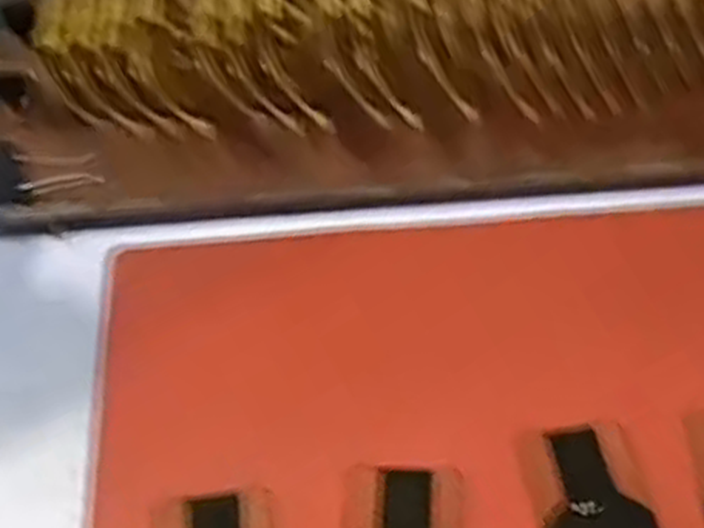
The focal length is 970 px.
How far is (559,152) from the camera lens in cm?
49.2

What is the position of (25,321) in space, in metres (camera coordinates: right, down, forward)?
(-0.155, 0.030, 0.475)

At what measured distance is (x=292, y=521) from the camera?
0.388 meters

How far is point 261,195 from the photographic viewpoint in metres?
0.506

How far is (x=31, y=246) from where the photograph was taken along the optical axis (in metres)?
0.507

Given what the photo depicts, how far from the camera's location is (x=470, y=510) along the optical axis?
390 millimetres

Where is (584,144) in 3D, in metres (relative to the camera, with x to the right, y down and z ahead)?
(0.118, -0.059, 0.488)

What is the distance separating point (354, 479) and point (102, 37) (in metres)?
0.240

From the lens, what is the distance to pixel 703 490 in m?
0.389

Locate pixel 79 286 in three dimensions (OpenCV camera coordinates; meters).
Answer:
(-0.133, 0.013, 0.487)

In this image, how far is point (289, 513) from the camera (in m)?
0.390

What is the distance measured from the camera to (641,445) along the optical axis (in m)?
0.405

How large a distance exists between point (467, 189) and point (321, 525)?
0.665 ft

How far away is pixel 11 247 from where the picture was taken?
1.663 feet
